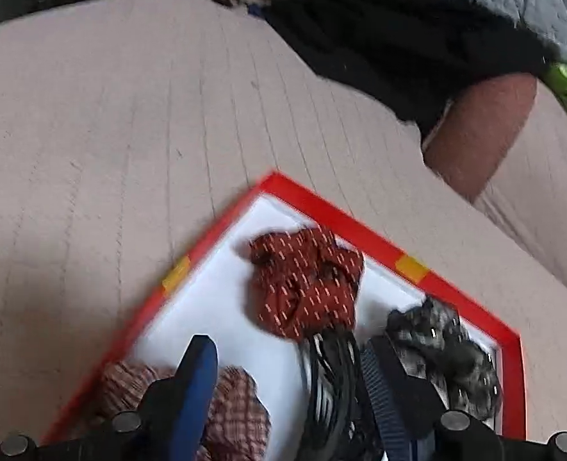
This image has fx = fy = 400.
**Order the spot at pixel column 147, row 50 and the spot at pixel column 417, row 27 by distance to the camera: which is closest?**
spot at pixel column 147, row 50

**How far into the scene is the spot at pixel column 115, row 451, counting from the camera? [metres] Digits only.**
0.064

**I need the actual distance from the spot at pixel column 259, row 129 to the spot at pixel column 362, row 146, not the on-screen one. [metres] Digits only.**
0.135

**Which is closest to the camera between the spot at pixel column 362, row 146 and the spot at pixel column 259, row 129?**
spot at pixel column 259, row 129

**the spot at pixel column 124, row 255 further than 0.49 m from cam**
no

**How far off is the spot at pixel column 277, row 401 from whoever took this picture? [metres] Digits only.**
0.200

